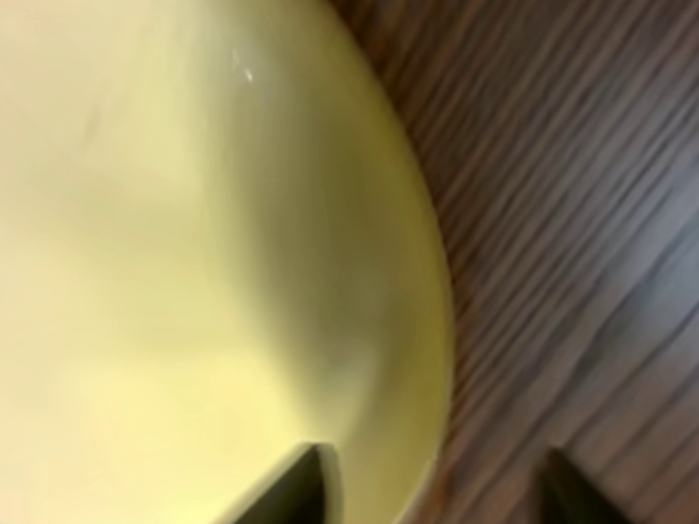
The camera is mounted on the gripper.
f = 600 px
Query: Based on this photo, what's the distance between the plate @ 125,207 and the point at 375,424?
Result: 6.8 cm
Query: Say the depth of the plate @ 125,207.
Result: 11.7 cm
Query: the point at 99,490 or the point at 287,371 nearer to camera
Result: the point at 287,371
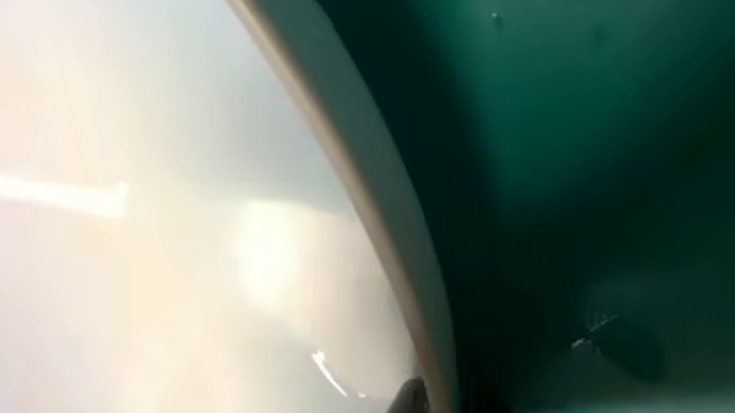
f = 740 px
Query: Based on this photo, what's the distance between the point at 275,57 and the point at 311,275?
Result: 3.3 cm
Query: Say the depth of the point at 581,352.
Result: 9.2 cm
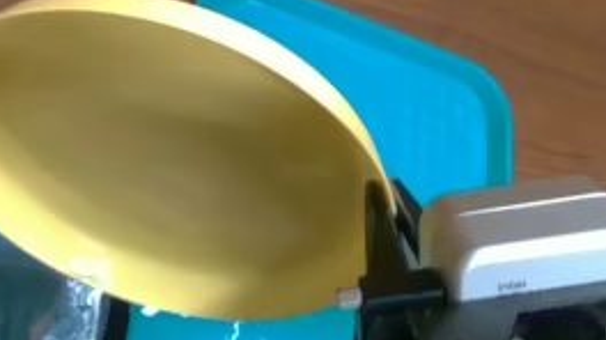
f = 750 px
Query: Based on this photo, what's the distance between the point at 65,226 and the plate @ 136,150?
Result: 5.6 cm
Query: Say the depth of the plate @ 136,150.
Result: 29.1 cm
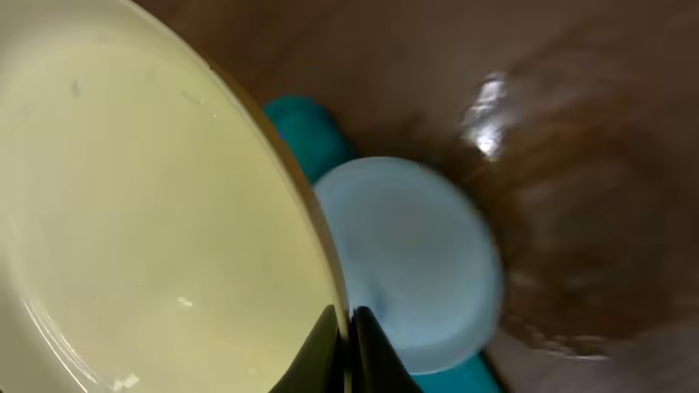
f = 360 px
Query: Based on this photo, what's the distance between the light blue plate @ 421,257 and the point at 490,341?
Result: 8.8 cm
Query: Say the depth of the point at 524,20.
Result: 26.6 cm
